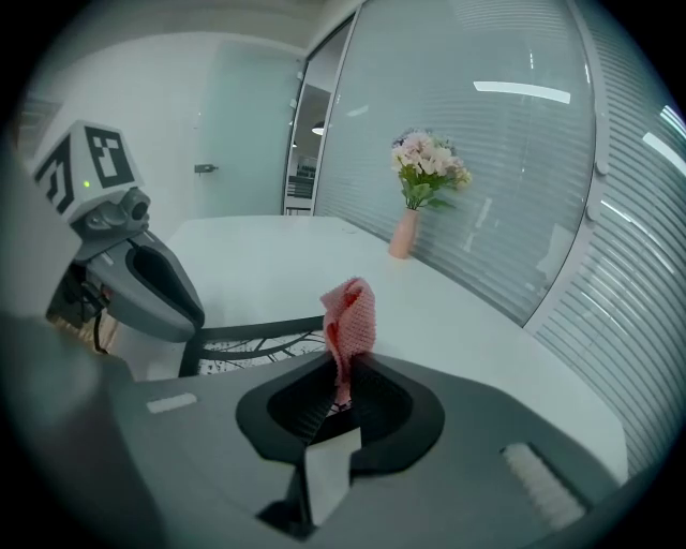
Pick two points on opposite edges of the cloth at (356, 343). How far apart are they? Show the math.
Real span ≈ 3.2 cm
Opposite edges: (326, 346), (374, 342)
Span in the image = √((374 − 326)² + (346 − 342)²) = 48 px
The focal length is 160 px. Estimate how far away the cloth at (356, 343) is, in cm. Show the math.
Depth = focal length × real span ÷ span in the image = 160 × 3.2 ÷ 48 = 10.7 cm
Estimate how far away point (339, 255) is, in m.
0.355
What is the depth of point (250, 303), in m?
0.184
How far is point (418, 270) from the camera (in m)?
0.368
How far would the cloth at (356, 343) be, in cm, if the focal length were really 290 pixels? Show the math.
Depth = focal length × real span ÷ span in the image = 290 × 3.2 ÷ 48 = 19.3 cm
